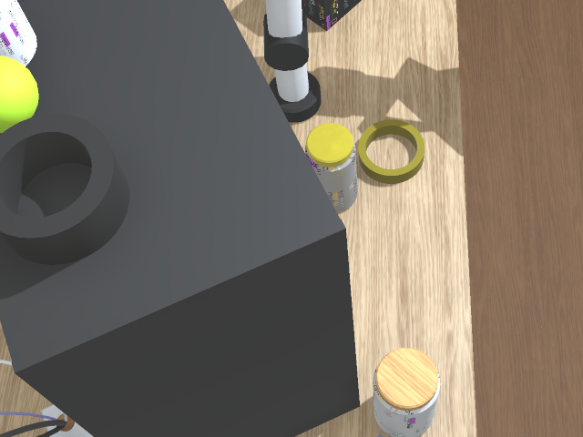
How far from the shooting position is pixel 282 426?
106.1 cm

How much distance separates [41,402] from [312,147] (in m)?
0.50

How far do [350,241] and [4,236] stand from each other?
2.175 feet

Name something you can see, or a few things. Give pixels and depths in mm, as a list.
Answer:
- jar (334,162): 1143 mm

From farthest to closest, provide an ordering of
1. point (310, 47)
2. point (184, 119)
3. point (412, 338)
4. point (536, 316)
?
point (536, 316)
point (310, 47)
point (412, 338)
point (184, 119)

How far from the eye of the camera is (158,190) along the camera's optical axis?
705mm

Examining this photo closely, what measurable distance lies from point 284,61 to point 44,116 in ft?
1.89

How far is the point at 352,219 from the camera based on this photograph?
126.0 cm

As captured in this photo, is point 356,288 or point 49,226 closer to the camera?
point 49,226

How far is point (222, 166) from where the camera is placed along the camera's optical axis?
2.331ft

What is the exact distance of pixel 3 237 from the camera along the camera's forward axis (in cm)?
65.8

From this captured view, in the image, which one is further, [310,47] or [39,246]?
[310,47]

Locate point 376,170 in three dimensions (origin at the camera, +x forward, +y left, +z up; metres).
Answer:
(1.266, -0.124, 0.070)

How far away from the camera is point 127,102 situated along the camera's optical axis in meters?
0.75

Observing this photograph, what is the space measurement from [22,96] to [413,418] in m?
0.58

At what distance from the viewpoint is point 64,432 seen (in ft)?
3.69

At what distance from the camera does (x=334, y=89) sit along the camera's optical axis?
4.488 ft

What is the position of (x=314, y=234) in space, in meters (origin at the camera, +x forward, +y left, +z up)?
(0.674, -0.018, -0.012)
